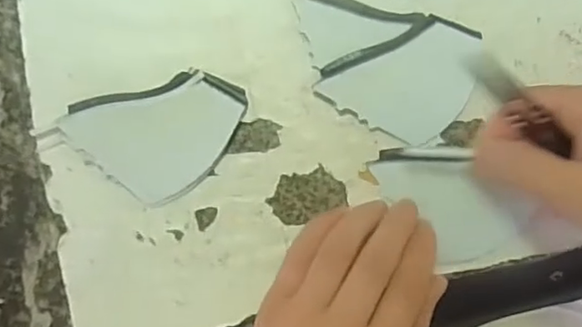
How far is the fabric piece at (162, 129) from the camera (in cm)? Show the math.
Edges: (70, 105), (184, 193)
Physical size: about 7.9 cm
Apparent size = sqrt((184 - 70)^2 + (193 - 105)^2) = 144 px
Focal length: about 580 px
Distance from the camera = focal length * physical size / apparent size = 580 * 7.9 / 144 = 31.8 cm
